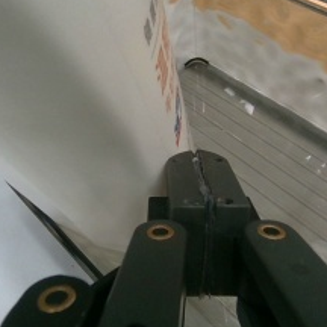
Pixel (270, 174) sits 19 cm from the camera.
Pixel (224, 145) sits 21 cm from the camera.
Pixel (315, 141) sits 20 cm from the camera.
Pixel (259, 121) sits 21 cm from the camera.
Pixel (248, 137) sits 21 cm from the camera.
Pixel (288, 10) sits 17 cm from the camera.
